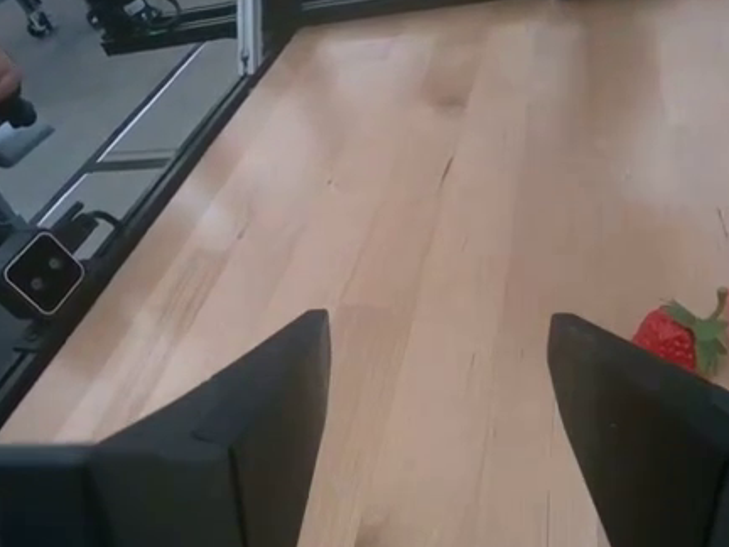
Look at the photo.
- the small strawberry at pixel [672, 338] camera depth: 23.0cm
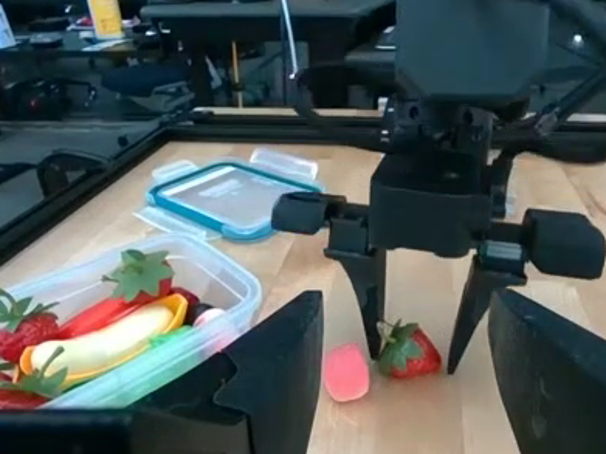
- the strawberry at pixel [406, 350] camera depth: 29.1cm
